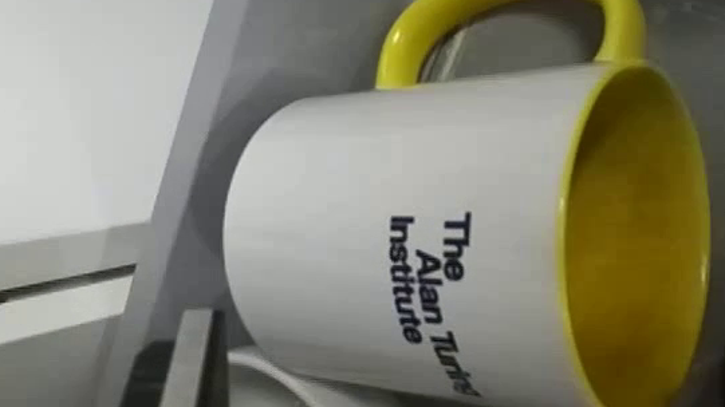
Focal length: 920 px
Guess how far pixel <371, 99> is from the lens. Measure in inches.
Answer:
9.2 inches.
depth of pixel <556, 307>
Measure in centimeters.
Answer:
18.0 centimeters.
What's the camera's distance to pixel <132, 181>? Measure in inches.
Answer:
13.8 inches.
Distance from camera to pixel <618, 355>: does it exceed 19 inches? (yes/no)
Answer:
No.
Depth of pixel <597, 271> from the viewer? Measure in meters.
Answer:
0.250 meters.
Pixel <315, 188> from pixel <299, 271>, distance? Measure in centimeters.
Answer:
2.1 centimeters.
